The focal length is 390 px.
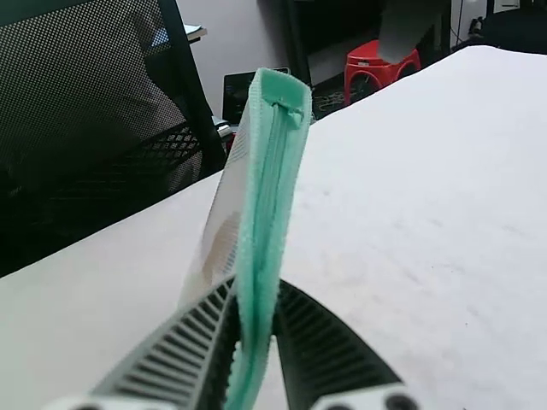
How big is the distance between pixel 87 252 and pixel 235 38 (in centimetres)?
194.0

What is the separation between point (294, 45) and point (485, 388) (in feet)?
7.335

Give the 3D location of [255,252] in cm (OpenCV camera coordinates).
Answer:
(-0.6, 1.5, 12.3)

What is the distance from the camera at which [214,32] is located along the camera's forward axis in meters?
2.062

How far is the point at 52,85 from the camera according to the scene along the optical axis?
0.633 metres

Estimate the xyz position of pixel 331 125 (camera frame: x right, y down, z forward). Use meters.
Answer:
(0.082, -0.116, 0.559)

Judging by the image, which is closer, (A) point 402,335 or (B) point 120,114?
(A) point 402,335

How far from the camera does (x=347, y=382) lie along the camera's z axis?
8.6 centimetres

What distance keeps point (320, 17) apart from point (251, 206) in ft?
7.624

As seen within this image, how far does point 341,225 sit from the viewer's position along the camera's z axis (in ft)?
1.236

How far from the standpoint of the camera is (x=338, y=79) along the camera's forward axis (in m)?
2.430

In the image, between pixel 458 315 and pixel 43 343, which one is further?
pixel 43 343

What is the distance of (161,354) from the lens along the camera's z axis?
94mm

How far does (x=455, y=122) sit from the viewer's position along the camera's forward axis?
18.96 inches

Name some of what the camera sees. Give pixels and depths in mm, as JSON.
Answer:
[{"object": "pouch", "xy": [266, 196], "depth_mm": 126}]

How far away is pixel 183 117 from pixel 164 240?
16.39 inches

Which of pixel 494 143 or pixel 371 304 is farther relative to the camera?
pixel 494 143

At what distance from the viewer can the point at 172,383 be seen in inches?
3.39
